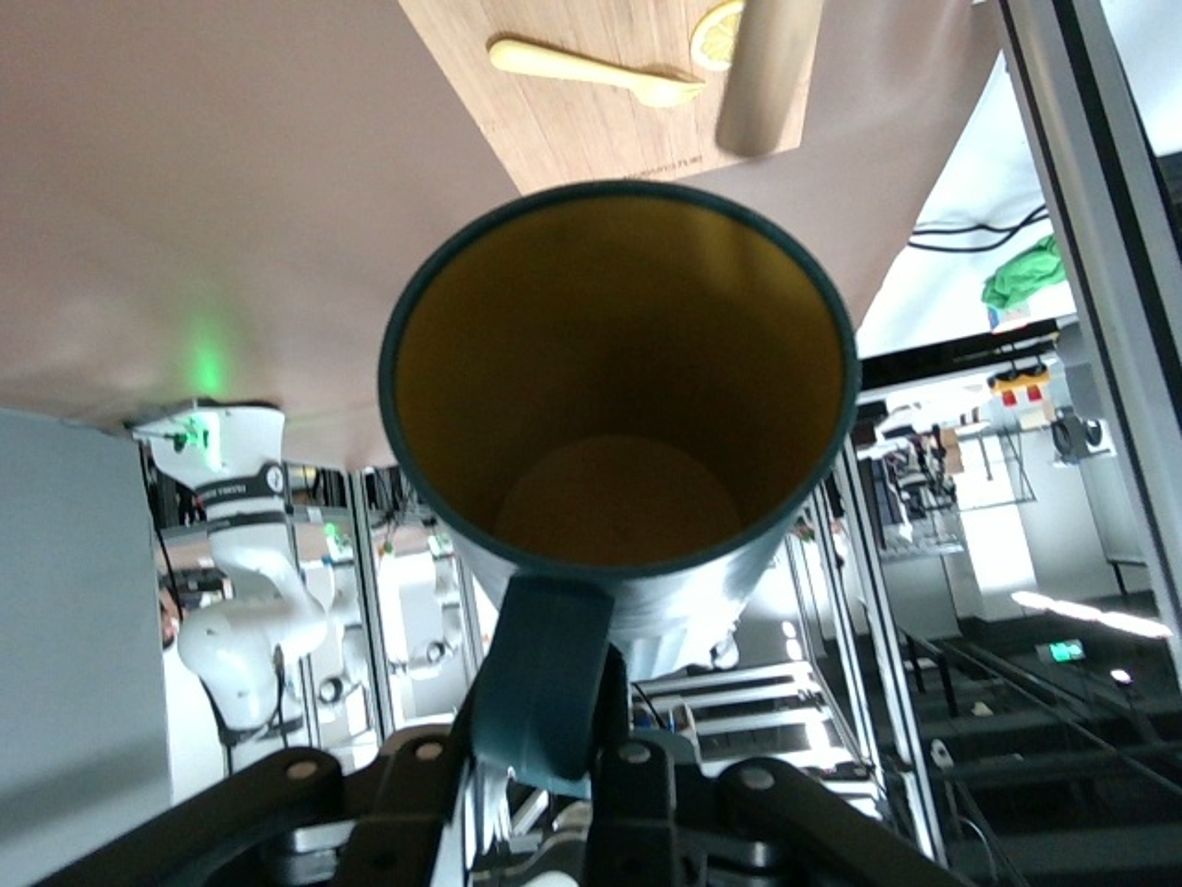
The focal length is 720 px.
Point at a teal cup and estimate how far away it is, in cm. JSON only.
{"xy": [617, 374], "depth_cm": 18.5}
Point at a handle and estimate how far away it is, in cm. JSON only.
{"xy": [514, 56], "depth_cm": 43.1}
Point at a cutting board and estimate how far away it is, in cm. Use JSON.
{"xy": [556, 130], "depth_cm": 52.7}
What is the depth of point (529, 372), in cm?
17.5
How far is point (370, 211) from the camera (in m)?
0.61
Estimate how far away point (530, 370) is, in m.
0.17
